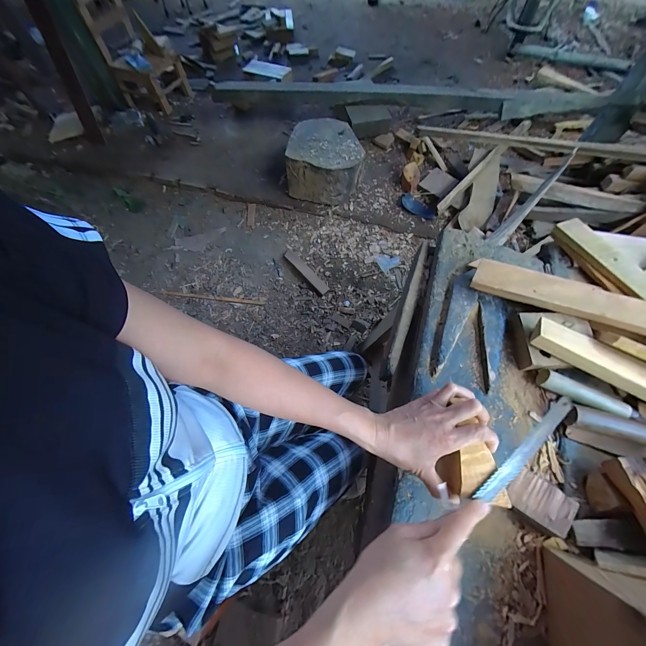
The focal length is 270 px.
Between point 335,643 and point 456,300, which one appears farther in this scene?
point 456,300

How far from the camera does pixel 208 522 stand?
1.094ft

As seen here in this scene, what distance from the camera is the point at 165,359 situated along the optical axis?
10.11 inches

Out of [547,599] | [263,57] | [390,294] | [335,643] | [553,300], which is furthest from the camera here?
[263,57]

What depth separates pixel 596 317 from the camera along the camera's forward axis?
1.387 feet

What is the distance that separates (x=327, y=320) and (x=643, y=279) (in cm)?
92.0

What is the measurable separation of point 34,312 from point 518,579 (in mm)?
546

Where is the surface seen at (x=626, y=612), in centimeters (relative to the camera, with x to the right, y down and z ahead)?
(27.0, 25.8, 24.2)

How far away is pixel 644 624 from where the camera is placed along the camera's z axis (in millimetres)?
228

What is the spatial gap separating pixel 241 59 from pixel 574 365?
2.675m

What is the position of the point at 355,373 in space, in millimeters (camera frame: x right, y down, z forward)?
(75, 116, 621)

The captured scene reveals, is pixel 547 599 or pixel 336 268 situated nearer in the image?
pixel 547 599

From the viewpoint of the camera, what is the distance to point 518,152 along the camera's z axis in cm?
150.8

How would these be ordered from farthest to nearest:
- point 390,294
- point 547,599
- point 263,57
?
point 263,57 > point 390,294 > point 547,599

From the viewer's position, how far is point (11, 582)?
12.1 cm

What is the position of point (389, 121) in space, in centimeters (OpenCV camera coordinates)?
(40.2, -121.5, 163.3)

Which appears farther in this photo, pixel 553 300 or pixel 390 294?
pixel 390 294

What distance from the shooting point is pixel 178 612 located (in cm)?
33.3

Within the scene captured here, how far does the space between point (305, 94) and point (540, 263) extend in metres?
1.740

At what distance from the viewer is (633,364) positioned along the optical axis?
1.260 ft

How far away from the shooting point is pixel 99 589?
153 millimetres

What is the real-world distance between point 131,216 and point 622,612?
1.959 metres

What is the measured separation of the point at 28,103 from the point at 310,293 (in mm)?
2196
